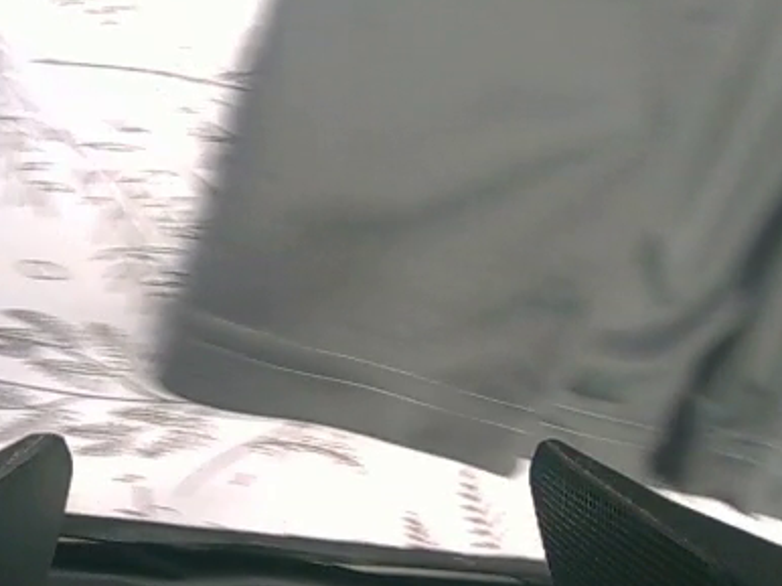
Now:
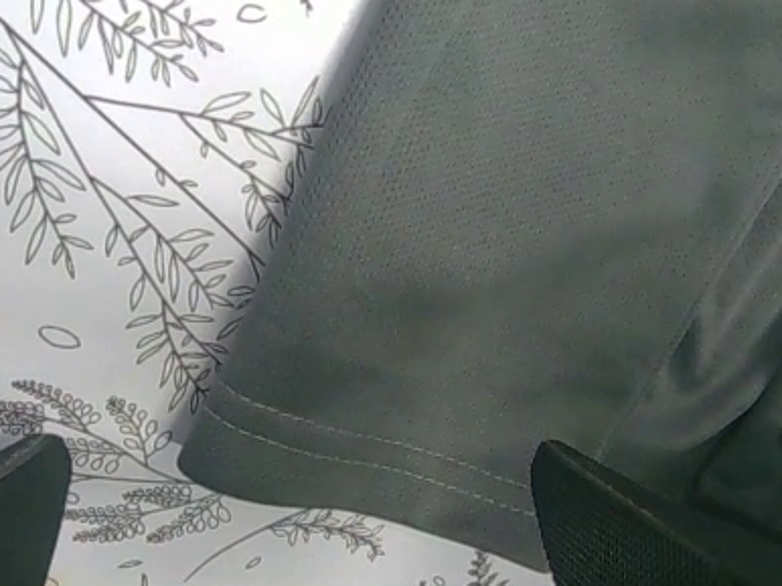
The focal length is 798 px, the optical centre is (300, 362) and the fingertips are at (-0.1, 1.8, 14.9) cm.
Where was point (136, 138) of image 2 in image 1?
[88, 93]
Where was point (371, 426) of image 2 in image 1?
[334, 344]
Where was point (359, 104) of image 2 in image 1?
[277, 45]
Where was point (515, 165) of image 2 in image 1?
[436, 92]
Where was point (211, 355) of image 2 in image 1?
[174, 283]
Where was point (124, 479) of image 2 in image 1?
[113, 398]
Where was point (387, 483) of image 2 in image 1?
[353, 395]
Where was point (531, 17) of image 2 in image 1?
out of view
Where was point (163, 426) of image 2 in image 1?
[140, 348]
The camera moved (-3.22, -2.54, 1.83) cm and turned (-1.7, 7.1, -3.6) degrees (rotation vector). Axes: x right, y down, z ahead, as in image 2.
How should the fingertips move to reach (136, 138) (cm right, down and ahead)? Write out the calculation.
Same point in image 1: (88, 93)
Lens distortion: small
Corrected for the turn = (88, 93) rotated by (1.7, -7.1, 3.6) degrees = (-6, 38)
Disparity in x = -6 - 136 = -142 px
Pixels from centre = -6 - 300 = -306 px
Depth = (focal length * move right - pixels from centre * move ahead) / disparity = (798 * (-3.22) - (-306) * 1.83) / (-142) = (-2569.56 - (-559.98)) / (-142) = -2009.58 / (-142) = 14.2 cm
Right of the camera = (x - centre x) * depth / focal length = (136 - 300) * 14.2 / 798 = -2.9 cm
Down from the camera = (y - centre y) * depth / focal length = (138 - 362) * 14.2 / 798 = -4.0 cm
Offset = (right, down, depth) - fingertips = (-2.9, -4.0, 14.2) - (-0.1, 1.8, 14.9) = (-2.8, -5.8, -0.7) cm
Between the fingers? no
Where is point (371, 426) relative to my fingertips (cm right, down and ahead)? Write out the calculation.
Same point in image 1: (334, 344)
Lens distortion: small
Corrected for the turn = (334, 344) rotated by (1.7, -7.1, 3.6) degrees = (237, 319)
Disparity in x = 237 - 371 = -134 px
Pixels from centre = 237 - 300 = -63 px
Depth = (focal length * move right - pixels from centre * move ahead) / disparity = (798 * (-3.22) - (-63) * 1.83) / (-134) = (-2569.56 - (-115.29)) / (-134) = -2454.27 / (-134) = 18.3 cm
Right of the camera = (x - centre x) * depth / focal length = (371 - 300) * 18.3 / 798 = 1.6 cm
Down from the camera = (y - centre y) * depth / focal length = (426 - 362) * 18.3 / 798 = 1.5 cm
Offset = (right, down, depth) - fingertips = (1.6, 1.5, 18.3) - (-0.1, 1.8, 14.9) = (1.7, -0.3, 3.4) cm
Between the fingers? no
